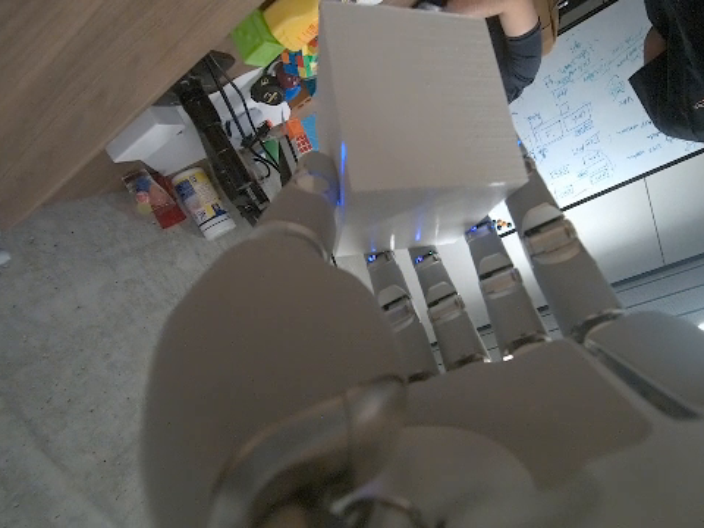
Is point 566,112 set back farther from the camera than point 74,364? Answer yes or no.
yes
Which is nearer in depth, point 581,55 or point 172,198?
point 172,198
Kindly provide the distance between point 581,55 and point 172,198. Use cm. Digits only.
189.3
What distance separates point 566,112 from point 693,160? Use cm. Digits only.
84.9
Point 27,194 and point 135,390: distance? Use cm. Digits only.
45.8
camera to point 27,194 distance pls
Use cm. Digits only.
68.6
Distance of point 693,160 from camera < 78 cm? Answer yes or no.
no
